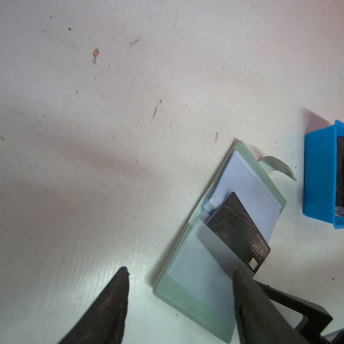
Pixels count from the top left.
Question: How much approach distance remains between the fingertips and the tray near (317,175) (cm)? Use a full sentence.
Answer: Ignoring sideways offset, the tray near (317,175) is ahead of the fingertips along the approach axis by 16.6 cm.

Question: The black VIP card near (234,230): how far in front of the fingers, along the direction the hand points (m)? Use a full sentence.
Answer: Moving straight along its axis, the tool tip reaches the level of the black VIP card near (234,230) after 0.083 m.

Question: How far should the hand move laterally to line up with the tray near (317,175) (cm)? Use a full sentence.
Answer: Seen from the wrist camera, the tray near (317,175) is offset from the fingertips by 18.7 cm to the right.

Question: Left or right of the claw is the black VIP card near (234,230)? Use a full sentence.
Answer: Relative to the gripper, the black VIP card near (234,230) is on the right.

